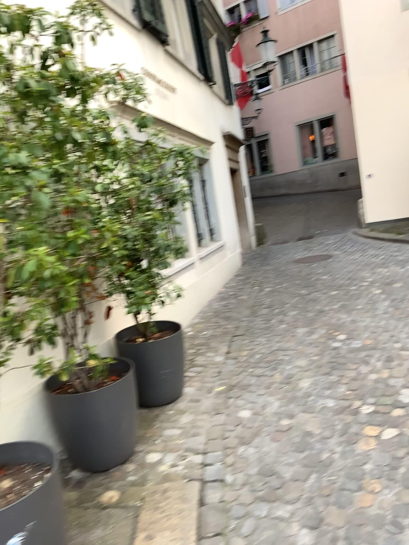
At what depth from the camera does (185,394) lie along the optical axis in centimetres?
357

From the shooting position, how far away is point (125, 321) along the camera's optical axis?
3928 mm

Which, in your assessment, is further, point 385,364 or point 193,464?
point 385,364

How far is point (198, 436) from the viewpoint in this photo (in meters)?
2.92

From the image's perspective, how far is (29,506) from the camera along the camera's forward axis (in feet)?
5.55

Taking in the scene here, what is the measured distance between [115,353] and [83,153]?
5.19 ft

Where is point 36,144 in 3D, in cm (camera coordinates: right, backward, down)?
(-67, -180, -50)

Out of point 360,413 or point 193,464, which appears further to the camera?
point 360,413

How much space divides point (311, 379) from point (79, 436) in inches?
69.2

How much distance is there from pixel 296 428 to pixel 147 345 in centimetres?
117

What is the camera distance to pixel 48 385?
2.57 metres

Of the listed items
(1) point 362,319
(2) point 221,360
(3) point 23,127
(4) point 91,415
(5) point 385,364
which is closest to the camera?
(3) point 23,127

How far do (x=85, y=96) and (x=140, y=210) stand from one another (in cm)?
92

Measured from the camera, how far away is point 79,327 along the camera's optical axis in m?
2.74

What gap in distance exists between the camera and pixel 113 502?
2393 mm

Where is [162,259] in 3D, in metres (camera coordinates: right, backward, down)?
(-0.29, -3.03, -0.07)

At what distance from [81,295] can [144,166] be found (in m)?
0.87

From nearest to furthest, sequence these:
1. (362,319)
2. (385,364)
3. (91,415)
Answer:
(91,415)
(385,364)
(362,319)

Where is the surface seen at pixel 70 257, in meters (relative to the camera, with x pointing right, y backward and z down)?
(-0.63, -2.11, -0.06)

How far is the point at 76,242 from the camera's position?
2.09 meters

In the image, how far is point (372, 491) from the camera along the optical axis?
7.15 feet

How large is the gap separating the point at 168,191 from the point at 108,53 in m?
2.64

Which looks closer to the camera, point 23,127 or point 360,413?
point 23,127
